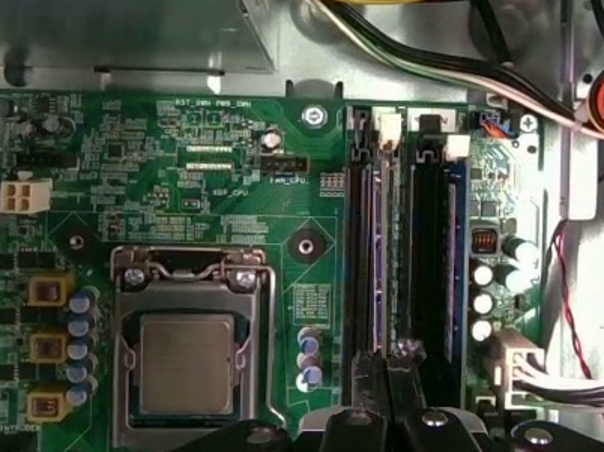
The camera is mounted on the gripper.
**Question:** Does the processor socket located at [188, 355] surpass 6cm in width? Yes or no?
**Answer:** No.

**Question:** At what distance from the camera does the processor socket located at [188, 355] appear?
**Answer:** 19.1cm.

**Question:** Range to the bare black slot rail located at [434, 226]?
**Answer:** 18.8cm.

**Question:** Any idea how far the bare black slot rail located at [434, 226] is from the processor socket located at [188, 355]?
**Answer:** 8.9cm.

